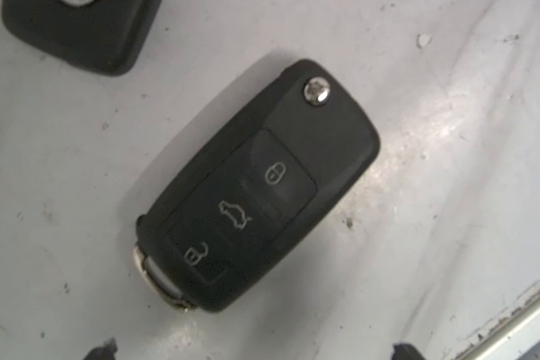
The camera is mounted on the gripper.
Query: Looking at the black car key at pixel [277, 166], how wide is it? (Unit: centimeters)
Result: 3.1 centimeters
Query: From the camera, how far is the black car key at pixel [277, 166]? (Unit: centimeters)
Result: 10.2 centimeters
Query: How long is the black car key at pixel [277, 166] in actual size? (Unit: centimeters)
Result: 7.1 centimeters
